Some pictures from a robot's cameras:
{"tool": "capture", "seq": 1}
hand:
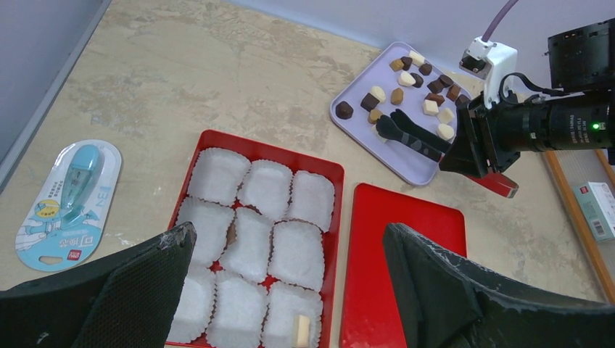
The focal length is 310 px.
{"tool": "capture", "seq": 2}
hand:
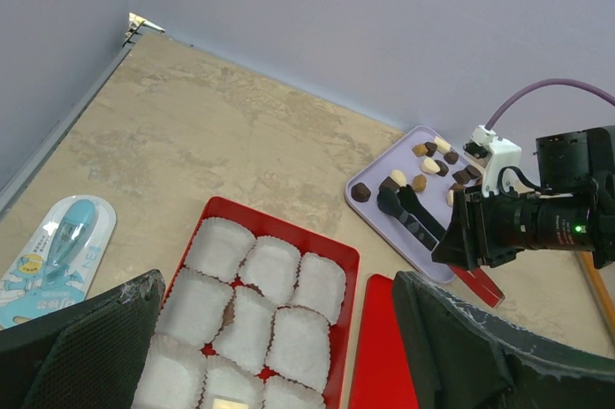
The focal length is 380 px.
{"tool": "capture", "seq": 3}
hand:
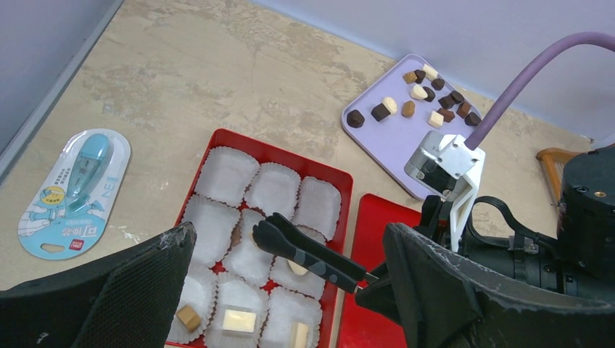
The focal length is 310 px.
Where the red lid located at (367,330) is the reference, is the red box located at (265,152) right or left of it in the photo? left
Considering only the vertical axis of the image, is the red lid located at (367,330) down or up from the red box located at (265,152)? down
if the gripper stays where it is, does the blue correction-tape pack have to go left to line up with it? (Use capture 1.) no
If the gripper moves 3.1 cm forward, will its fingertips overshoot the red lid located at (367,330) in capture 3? no
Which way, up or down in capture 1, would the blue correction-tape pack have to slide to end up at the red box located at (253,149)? up
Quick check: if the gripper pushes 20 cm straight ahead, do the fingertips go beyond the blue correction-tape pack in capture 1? yes
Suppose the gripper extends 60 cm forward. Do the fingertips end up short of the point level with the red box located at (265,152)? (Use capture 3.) no
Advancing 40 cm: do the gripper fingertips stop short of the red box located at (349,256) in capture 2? no
